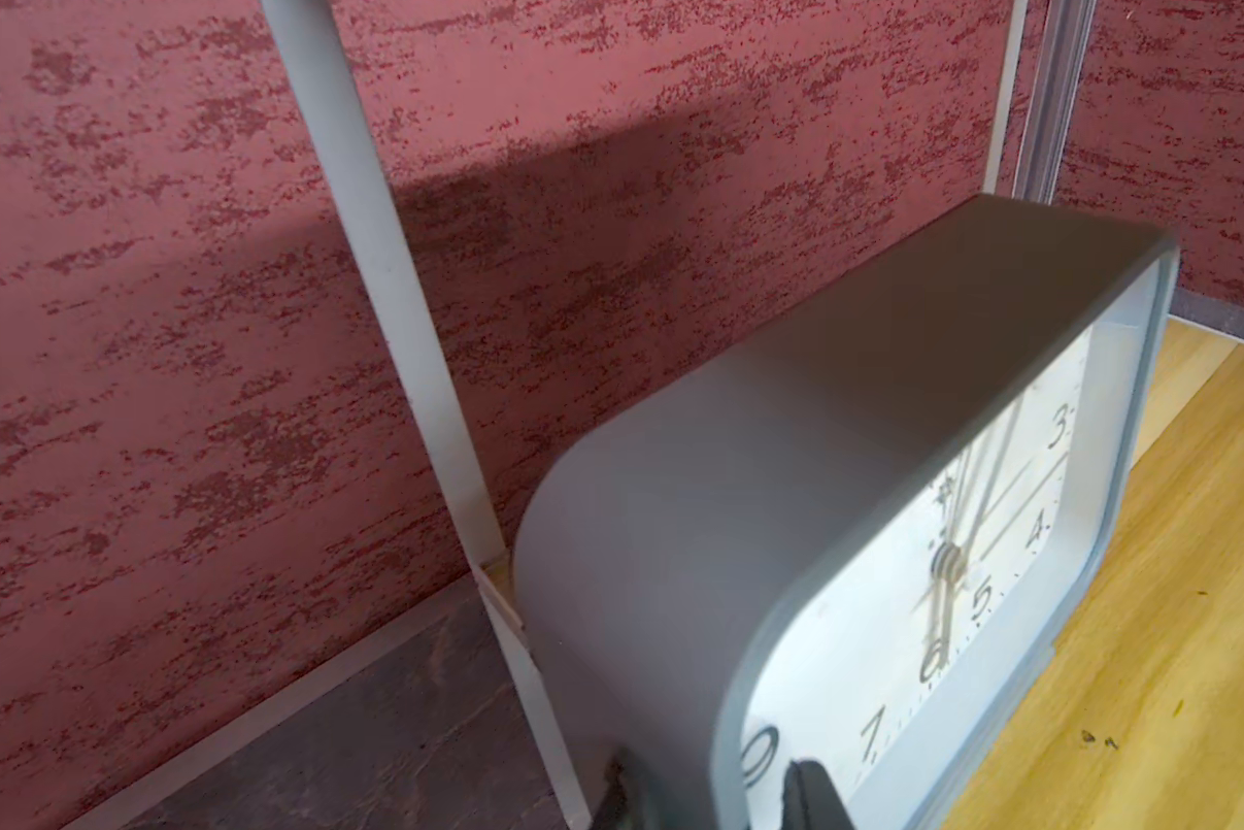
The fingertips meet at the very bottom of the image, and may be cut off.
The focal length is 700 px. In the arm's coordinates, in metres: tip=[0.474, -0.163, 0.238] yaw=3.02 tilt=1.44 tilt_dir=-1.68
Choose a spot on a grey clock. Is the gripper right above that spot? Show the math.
Grey clock: pixel (806, 453)
Spot straight below the gripper: (720, 797)
Gap right in the picture ≈ 0.013 m
Gap up in the picture ≈ 0.024 m
Picture right, in the arm's axes = (cos(yaw), sin(yaw)) = (cos(3.02), sin(3.02)) = (-0.993, 0.121)
Picture up, in the arm's axes = (-sin(yaw), cos(yaw)) = (-0.121, -0.993)
Move = gap right * picture right + gap up * picture up = 0.013 * (-0.993, 0.121) + 0.024 * (-0.121, -0.993) = (-0.016, -0.022) m
Target = tip + move = (0.474, -0.163) + (-0.016, -0.022) = (0.458, -0.185) m
Distance to move = sqrt((-0.016)^2 + (-0.022)^2) = 0.027 m
Lined up (within 0.02 m)? 0.027 >= 0.02, so no
